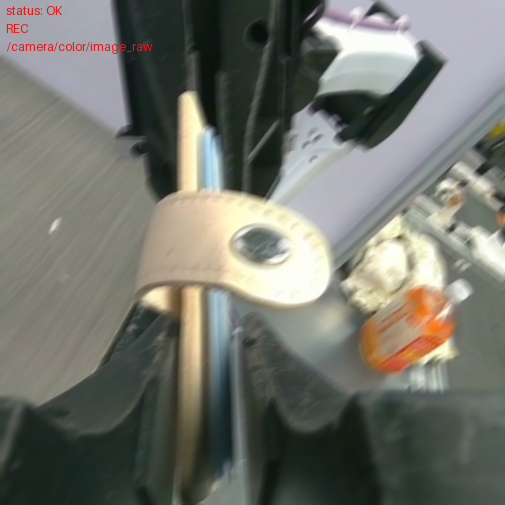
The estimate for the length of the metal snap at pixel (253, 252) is 0.6 inches.
